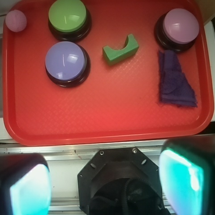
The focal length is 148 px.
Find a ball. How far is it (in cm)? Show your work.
Pixel: (16, 21)
Edges: (8, 13), (24, 28)
Apparent size = sqrt((24 - 8)^2 + (28 - 13)^2) = 22 px
Physical size ≈ 4.1 cm
Distance = focal length * physical size / apparent size = 148 * 4.1 / 22 = 27.6 cm
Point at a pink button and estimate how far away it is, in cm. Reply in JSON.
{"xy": [180, 27], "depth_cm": 28.8}
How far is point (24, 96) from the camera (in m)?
0.307
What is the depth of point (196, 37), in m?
0.299
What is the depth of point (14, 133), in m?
0.291
